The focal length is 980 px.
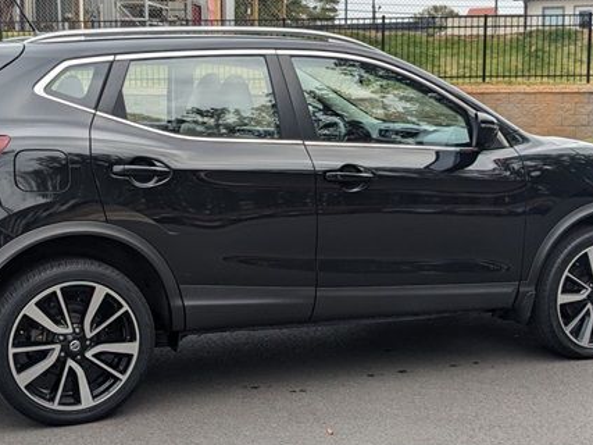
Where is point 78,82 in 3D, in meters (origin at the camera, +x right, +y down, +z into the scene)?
(-0.99, -0.63, 4.42)

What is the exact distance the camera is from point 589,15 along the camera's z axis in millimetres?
18945

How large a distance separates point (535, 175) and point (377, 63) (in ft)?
3.31

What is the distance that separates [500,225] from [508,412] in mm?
982

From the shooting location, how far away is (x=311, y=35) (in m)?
5.01

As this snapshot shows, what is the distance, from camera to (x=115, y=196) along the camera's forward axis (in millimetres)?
4322

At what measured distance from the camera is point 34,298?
419cm

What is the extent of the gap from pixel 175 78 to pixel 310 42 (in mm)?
741

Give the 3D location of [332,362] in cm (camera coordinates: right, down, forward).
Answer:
(20, 76, 536)

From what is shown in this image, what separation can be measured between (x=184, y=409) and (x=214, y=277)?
0.65 m

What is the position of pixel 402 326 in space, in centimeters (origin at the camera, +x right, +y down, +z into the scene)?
(66, 64, 613)

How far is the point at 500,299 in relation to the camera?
5146 mm

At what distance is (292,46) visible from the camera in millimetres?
4828

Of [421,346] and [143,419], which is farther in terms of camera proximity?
[421,346]

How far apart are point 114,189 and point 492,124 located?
1966 millimetres

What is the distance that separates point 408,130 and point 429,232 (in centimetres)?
54

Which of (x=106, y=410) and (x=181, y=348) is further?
(x=181, y=348)

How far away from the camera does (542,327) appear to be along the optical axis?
5.26 metres

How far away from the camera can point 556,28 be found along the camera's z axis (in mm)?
20106

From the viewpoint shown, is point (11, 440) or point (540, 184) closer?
point (11, 440)

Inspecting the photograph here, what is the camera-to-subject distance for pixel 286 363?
5339mm
